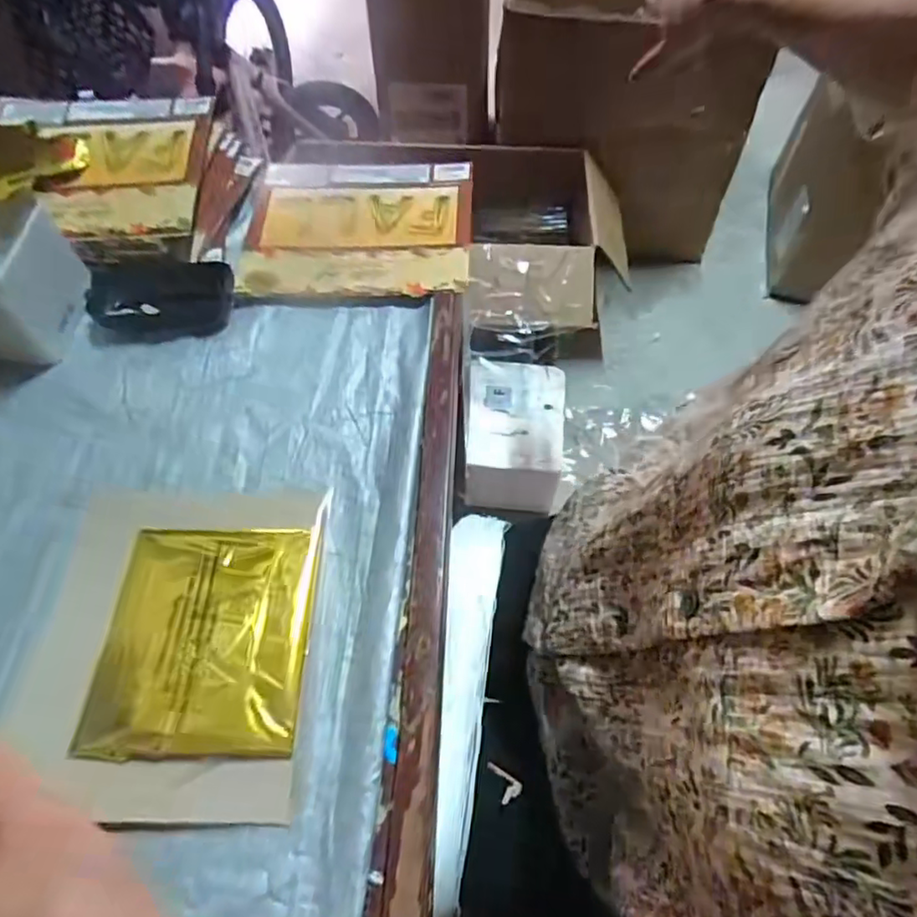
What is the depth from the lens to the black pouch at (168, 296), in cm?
48.6
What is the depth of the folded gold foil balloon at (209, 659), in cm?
35.9
